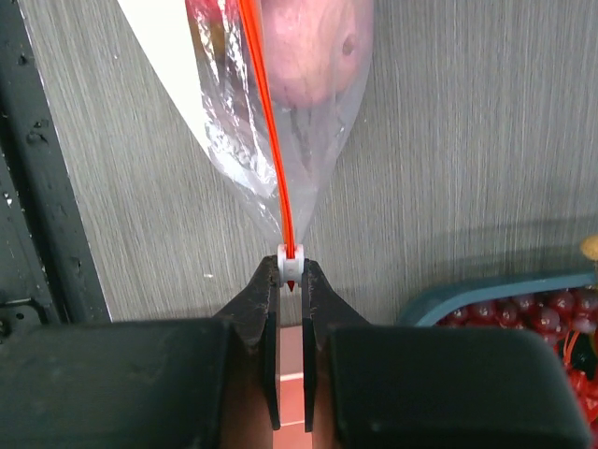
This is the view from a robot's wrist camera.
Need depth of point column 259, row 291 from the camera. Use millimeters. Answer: That's 105 mm.
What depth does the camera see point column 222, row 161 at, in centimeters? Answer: 13.3 cm.
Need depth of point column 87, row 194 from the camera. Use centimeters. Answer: Close to 30.3 cm.
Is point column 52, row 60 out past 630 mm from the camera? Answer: No.
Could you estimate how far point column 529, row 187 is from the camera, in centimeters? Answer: Estimated at 35.5 cm.
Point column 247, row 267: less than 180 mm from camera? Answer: No.
